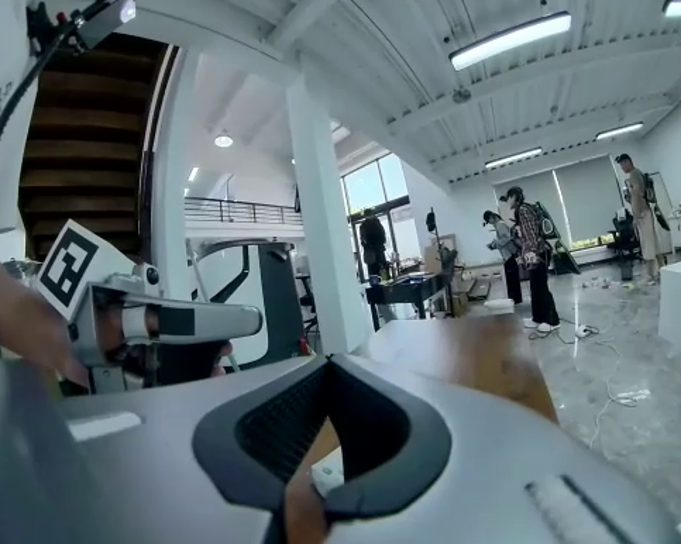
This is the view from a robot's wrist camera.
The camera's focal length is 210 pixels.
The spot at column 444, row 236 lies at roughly 222 inches from the camera.
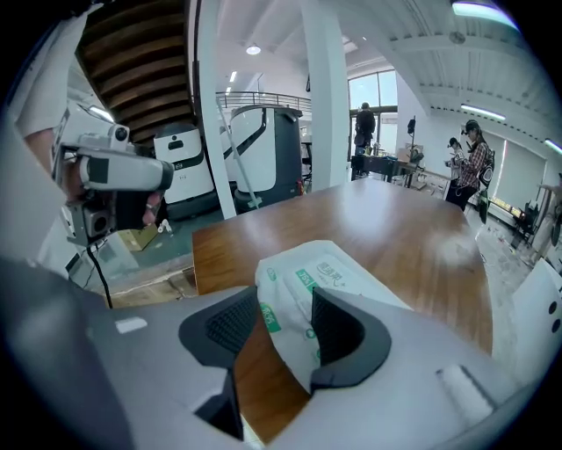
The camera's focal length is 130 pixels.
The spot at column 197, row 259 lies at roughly 9 inches from the camera.
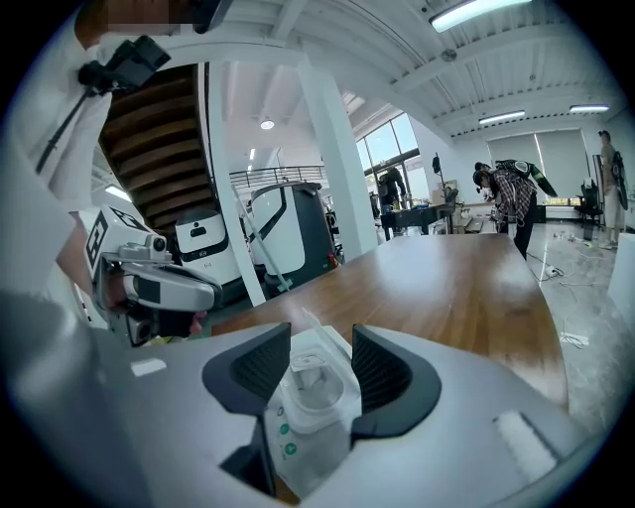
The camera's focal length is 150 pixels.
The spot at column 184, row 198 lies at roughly 69 inches from the camera.
